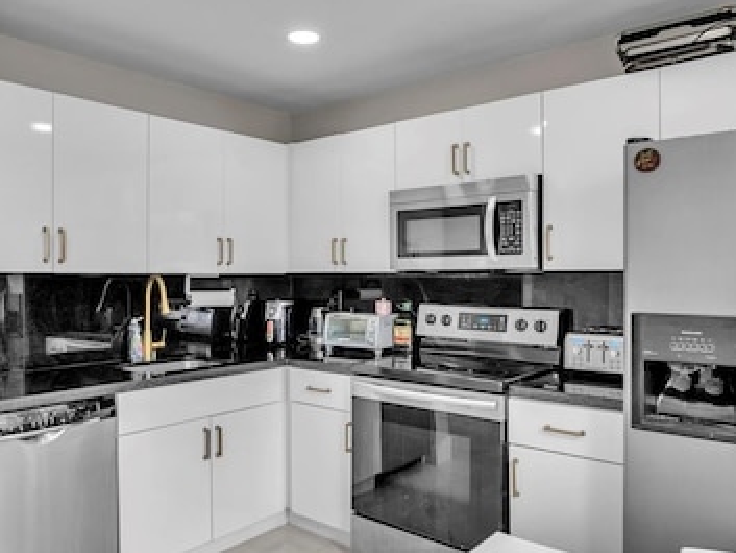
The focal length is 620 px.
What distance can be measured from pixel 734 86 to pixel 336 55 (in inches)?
68.5

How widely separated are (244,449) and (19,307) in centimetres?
128

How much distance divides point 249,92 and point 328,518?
8.09ft

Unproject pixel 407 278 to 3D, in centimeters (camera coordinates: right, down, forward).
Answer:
(22, 2, 353)

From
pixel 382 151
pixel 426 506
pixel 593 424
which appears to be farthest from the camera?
pixel 382 151

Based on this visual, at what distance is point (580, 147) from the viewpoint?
2674 millimetres

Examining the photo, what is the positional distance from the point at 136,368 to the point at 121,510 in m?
0.73

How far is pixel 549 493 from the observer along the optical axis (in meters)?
2.41

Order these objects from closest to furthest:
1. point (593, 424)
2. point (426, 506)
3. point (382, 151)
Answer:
point (593, 424) → point (426, 506) → point (382, 151)

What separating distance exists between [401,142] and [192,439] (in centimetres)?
179

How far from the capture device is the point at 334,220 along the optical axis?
3.51 m

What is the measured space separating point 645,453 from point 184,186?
7.94 ft

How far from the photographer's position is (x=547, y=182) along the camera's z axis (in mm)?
2770

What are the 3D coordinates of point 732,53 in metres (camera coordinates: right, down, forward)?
(1.32, -0.81, 2.33)

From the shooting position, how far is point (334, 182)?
352 cm

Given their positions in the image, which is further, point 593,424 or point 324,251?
point 324,251

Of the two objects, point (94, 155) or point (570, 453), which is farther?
point (94, 155)

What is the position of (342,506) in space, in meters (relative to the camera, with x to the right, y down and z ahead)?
(-0.13, 1.16, 3.08)

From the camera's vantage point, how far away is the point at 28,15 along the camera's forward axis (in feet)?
8.53

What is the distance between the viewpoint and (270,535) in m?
3.24

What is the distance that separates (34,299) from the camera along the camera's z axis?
2.96 m

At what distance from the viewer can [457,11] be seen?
2.62m
